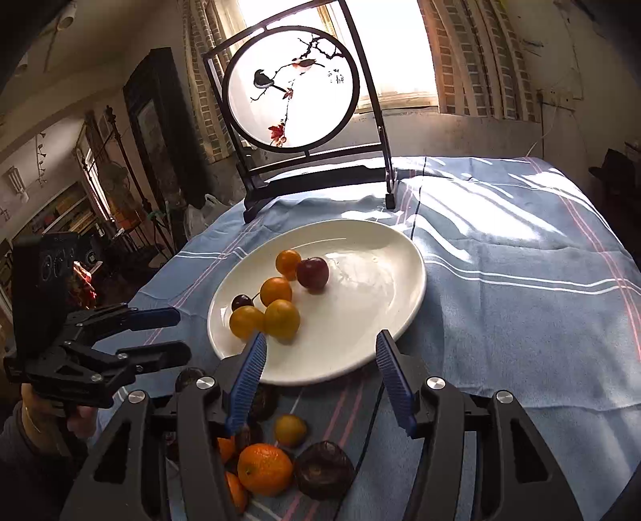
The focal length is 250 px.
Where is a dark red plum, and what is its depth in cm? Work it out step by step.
Pixel: (313, 273)
Endpoints: (312, 257), (312, 293)
Size in the image = 293 − 257 = 36 px
True size ≈ 4.4 cm
Depth = focal length × true size ÷ size in the image = 250 × 4.4 ÷ 36 = 30.6 cm
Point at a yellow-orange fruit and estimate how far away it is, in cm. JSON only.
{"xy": [245, 322], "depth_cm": 24.4}
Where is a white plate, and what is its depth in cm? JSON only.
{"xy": [373, 305], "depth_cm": 25.3}
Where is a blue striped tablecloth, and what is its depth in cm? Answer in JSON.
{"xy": [521, 301], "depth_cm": 19.9}
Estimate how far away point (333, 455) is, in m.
0.134
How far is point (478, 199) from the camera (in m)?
0.378
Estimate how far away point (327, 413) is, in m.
0.181
